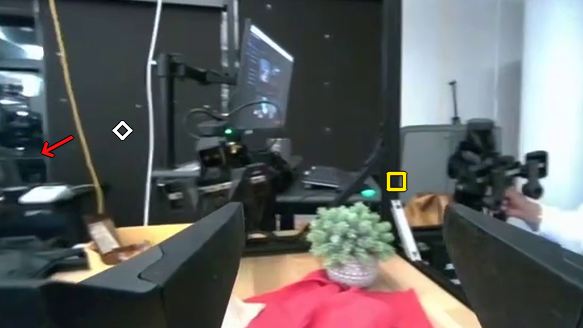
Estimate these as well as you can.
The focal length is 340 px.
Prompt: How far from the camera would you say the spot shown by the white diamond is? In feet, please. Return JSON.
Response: {"answer_ft": 7.1}

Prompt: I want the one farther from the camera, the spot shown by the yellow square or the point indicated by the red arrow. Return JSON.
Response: {"answer": "point indicated by the red arrow"}

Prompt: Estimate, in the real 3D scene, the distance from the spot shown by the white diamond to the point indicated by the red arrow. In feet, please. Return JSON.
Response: {"answer_ft": 2.1}

